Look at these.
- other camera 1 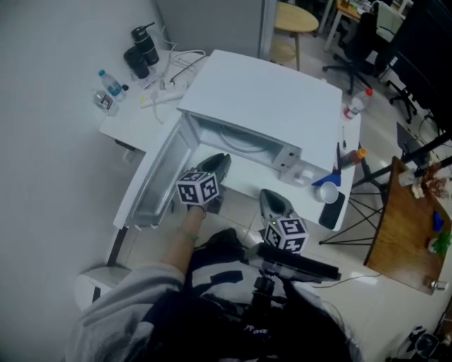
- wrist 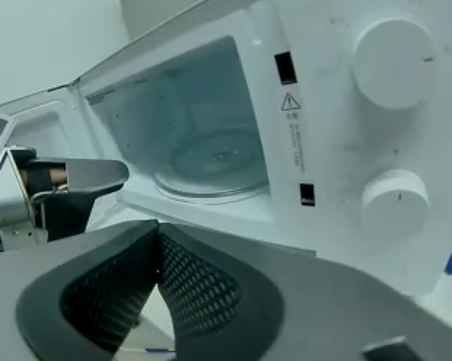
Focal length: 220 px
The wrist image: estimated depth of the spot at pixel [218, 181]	0.330 m
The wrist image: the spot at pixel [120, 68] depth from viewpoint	0.207 m
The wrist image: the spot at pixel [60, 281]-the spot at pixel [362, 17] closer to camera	The spot at pixel [60, 281]
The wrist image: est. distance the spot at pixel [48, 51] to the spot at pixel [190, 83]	0.606 m
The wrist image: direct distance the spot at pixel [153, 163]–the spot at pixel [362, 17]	0.400 m
